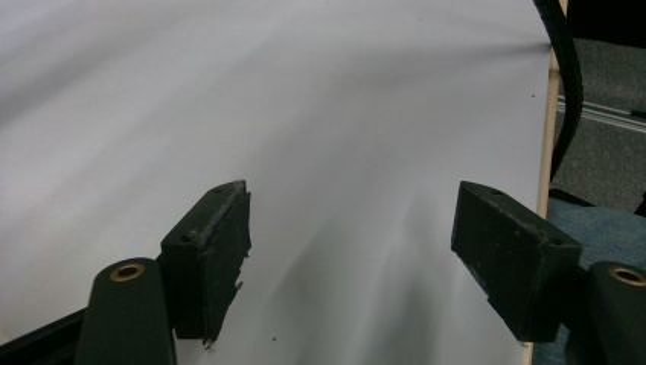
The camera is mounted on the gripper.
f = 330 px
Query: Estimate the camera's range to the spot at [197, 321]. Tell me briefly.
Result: From the lens, the spot at [197, 321] is about 69 mm away.
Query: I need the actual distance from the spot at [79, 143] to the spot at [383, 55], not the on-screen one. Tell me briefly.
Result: The real-world distance between the spot at [79, 143] and the spot at [383, 55] is approximately 183 mm.
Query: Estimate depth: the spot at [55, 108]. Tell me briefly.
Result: The spot at [55, 108] has a depth from the camera of 191 mm.
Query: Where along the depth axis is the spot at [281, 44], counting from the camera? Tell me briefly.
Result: From the lens, the spot at [281, 44] is about 225 mm away.
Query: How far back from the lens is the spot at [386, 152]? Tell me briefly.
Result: Looking through the camera, the spot at [386, 152] is about 164 mm away.
